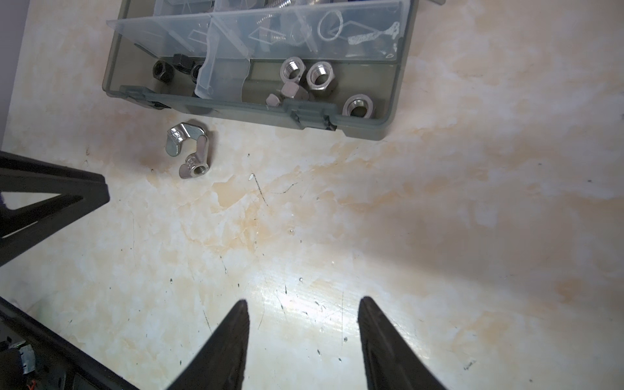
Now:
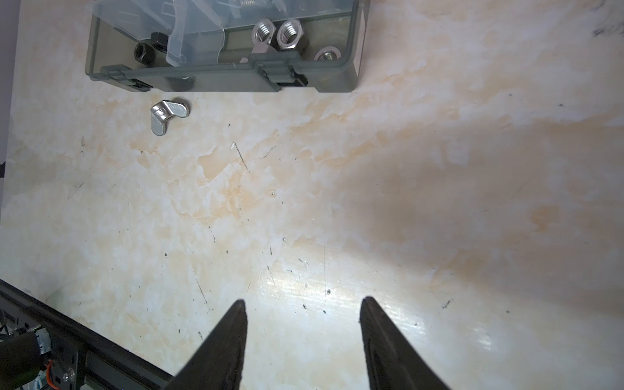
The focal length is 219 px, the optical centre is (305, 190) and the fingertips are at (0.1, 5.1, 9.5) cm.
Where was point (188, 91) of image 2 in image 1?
[207, 116]
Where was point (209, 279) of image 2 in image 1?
[217, 312]
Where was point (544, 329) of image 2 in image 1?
out of view
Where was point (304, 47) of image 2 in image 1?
[333, 89]
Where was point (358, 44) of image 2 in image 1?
[397, 105]
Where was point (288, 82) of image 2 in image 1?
[319, 127]
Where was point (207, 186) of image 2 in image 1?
[221, 214]
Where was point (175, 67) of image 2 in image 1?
[202, 99]
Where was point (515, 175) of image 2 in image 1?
[542, 244]
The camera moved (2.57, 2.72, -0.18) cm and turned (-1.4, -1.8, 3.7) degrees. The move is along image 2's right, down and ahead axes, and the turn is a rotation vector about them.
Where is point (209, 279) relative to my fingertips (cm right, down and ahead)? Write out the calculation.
Same point in image 1: (217, 312)
Lens distortion: small, but non-square pixels can throw off triangulation
Depth ≈ 22.6 cm
Right of the camera ≈ -9.9 cm
Down from the camera ≈ 8.7 cm
From the fingertips = (right, down, depth) - fingertips = (-9.9, 8.7, 22.6) - (0.1, 5.1, 9.5) = (-10.0, 3.6, 13.1) cm
Would the fingertips close on that exact spot? no
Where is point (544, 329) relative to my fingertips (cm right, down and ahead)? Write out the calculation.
Same point in image 1: out of view, so can't triangulate
Depth ≈ 12.9 cm
Right of the camera ≈ 14.1 cm
Down from the camera ≈ 7.7 cm
From the fingertips = (right, down, depth) - fingertips = (14.1, 7.7, 12.9) - (0.1, 5.1, 9.5) = (14.0, 2.6, 3.4) cm
Would the fingertips close on that exact spot? no
